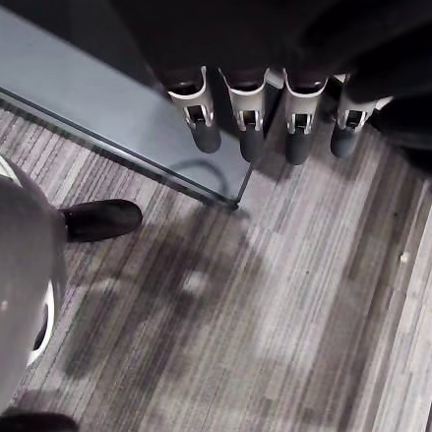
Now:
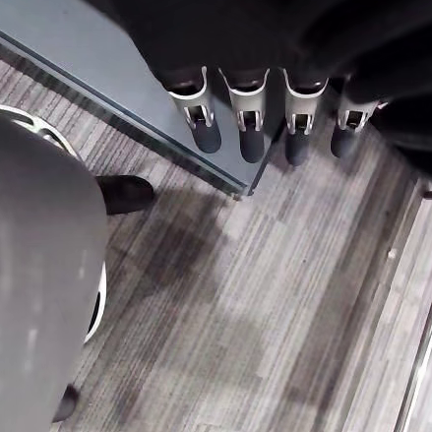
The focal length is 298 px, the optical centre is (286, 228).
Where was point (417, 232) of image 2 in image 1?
[431, 232]
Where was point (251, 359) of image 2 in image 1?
[257, 381]
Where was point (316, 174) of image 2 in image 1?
[312, 180]
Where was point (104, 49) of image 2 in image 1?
[69, 76]
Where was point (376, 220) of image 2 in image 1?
[383, 223]
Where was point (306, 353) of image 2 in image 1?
[318, 371]
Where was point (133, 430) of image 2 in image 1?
out of view
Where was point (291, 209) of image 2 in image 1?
[289, 218]
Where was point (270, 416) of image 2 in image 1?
out of view
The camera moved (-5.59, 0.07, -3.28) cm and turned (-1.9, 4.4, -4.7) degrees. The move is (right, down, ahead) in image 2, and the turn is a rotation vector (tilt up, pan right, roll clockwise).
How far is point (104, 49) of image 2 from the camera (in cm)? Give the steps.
Match in image 1: (69, 76)
Lens distortion: small
With the camera's turn undone = (69, 76) rotated by (1.9, -4.4, 4.7) degrees = (42, 34)
Shift in x = 42 - 104 = -62 px
Pixels from centre = 42 - 286 = -244 px
Depth = (focal length · move right - pixels from centre · move ahead) / shift = (298 · (-5.59) - (-244) · (-3.28)) / (-62) = (-1665.82 - 800.32) / (-62) = -2466.14 / (-62) = 39.8 cm
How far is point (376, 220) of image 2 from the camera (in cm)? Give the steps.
Match in image 1: (383, 223)
Lens distortion: small
With the camera's turn undone = (383, 223) rotated by (1.9, -4.4, 4.7) degrees = (359, 220)
Shift in x = 359 - 376 = -17 px
Pixels from centre = 359 - 286 = 73 px
Depth = (focal length · move right - pixels from centre · move ahead) / shift = (298 · (-5.59) - 73 · (-3.28)) / (-17) = (-1665.82 - (-239.44)) / (-17) = -1426.38 / (-17) = 83.9 cm
